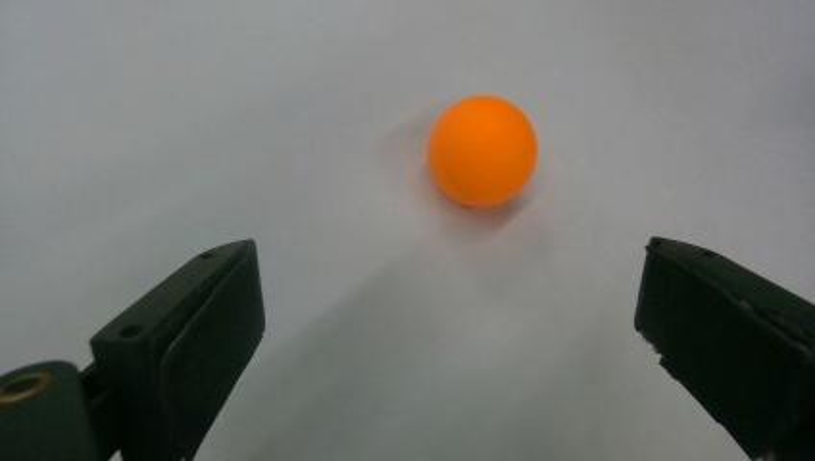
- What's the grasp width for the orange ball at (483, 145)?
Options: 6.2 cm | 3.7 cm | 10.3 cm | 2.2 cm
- 3.7 cm
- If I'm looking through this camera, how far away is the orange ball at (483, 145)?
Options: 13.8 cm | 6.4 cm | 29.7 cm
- 13.8 cm
